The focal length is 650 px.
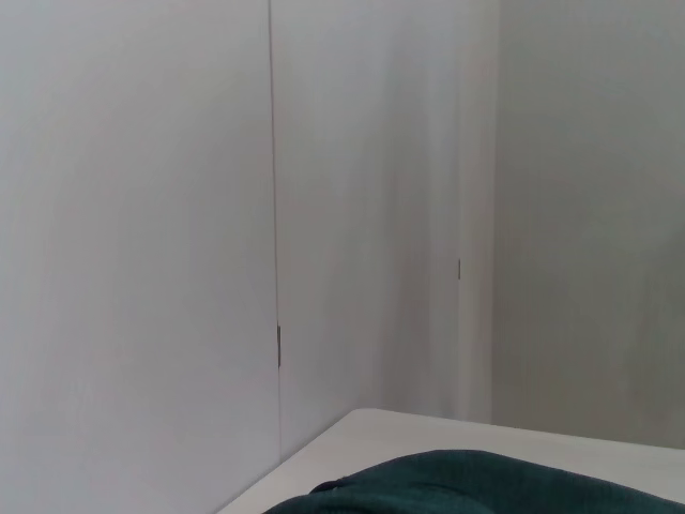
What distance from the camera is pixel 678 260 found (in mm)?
1498

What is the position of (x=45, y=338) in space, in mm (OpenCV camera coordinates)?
(-178, 49, 404)

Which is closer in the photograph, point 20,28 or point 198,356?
point 20,28

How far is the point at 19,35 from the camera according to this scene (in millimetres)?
377

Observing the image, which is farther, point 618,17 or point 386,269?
point 618,17

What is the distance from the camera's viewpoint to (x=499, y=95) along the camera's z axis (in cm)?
164.7

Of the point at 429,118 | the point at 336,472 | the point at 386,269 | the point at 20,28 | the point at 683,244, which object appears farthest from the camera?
the point at 683,244

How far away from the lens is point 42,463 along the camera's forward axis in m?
0.407

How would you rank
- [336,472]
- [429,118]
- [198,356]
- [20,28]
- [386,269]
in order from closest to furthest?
[20,28], [198,356], [336,472], [386,269], [429,118]

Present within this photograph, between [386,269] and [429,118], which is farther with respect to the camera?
[429,118]

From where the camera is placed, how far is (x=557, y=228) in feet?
5.291

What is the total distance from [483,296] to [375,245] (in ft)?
2.448

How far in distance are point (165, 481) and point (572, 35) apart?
4.707 feet

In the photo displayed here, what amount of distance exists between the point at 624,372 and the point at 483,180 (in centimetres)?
57.1

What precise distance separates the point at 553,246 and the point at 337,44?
1032 millimetres

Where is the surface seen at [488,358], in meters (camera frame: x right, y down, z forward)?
(0.390, 0.251, 1.669)

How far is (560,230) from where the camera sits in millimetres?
1609

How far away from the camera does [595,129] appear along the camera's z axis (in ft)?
5.095

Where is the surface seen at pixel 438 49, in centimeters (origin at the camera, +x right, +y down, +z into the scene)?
(17.8, -36.5, 113.6)

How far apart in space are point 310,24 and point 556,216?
1081mm

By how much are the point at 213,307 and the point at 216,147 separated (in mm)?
138

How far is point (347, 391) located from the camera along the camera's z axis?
2.784ft

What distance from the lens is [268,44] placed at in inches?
24.61
